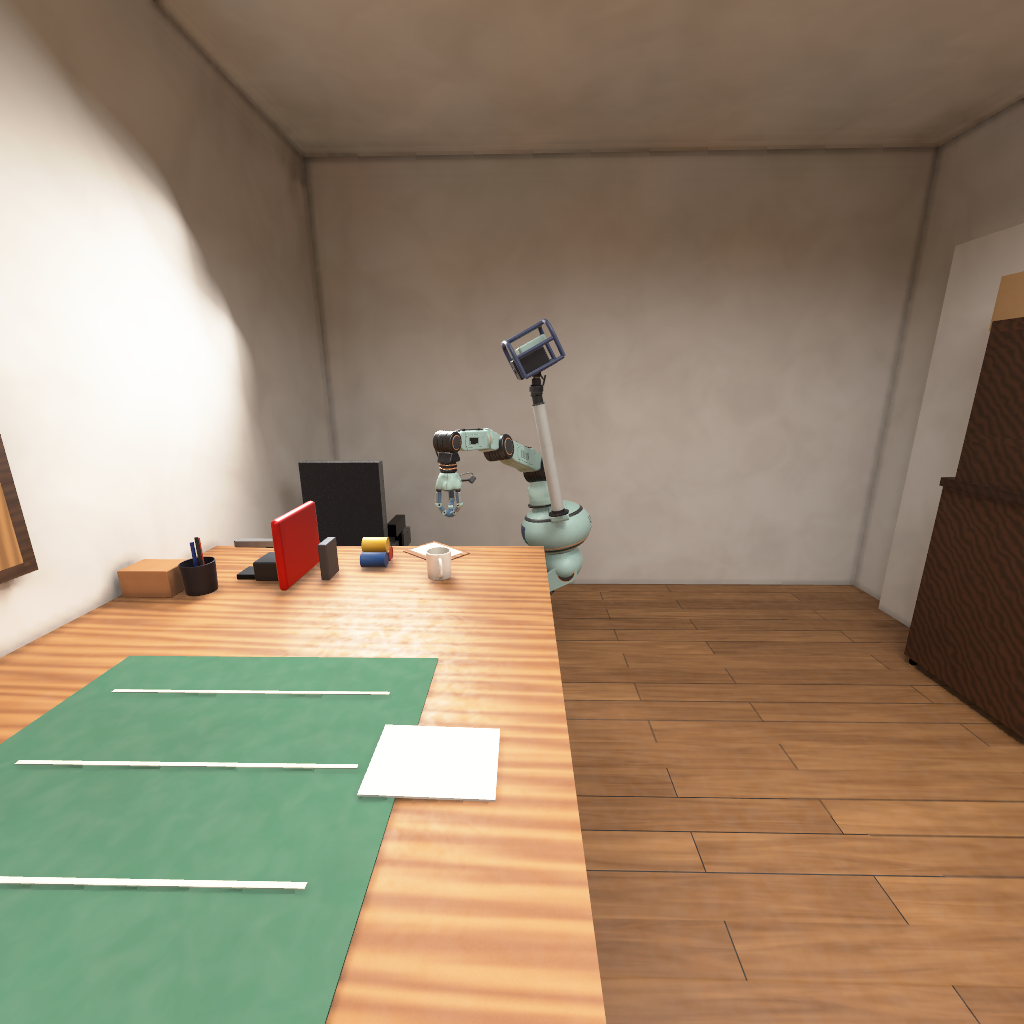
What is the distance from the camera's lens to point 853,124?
243.7cm

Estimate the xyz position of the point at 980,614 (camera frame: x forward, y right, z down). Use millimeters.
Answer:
(2012, 2003, 438)

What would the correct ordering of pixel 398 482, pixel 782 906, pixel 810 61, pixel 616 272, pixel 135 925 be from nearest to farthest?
pixel 135 925 < pixel 782 906 < pixel 810 61 < pixel 616 272 < pixel 398 482

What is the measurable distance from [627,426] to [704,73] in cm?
171.0

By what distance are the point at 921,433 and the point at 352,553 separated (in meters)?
3.131

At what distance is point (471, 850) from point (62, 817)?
2.069 feet

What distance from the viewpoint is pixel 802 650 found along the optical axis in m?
2.528

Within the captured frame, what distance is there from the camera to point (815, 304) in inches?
113.86

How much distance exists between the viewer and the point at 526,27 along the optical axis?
1.766 m

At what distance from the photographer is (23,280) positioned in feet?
3.970

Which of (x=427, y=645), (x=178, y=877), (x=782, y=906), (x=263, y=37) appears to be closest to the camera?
(x=178, y=877)

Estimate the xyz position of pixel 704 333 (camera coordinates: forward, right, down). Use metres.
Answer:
(2.949, 1.206, -1.118)

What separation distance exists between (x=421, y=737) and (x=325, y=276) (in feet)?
9.651

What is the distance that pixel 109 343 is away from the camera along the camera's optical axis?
146.2cm

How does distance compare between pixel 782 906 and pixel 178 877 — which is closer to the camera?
pixel 178 877

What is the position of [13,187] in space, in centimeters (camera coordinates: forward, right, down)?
(118.6, -125.6, -81.8)

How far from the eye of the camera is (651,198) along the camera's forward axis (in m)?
2.766

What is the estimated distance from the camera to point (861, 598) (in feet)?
10.300

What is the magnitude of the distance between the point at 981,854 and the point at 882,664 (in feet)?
3.635

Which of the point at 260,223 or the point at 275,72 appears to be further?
the point at 260,223

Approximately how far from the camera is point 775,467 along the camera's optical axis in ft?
10.348

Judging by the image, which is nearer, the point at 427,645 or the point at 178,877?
the point at 178,877

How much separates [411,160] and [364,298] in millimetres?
814
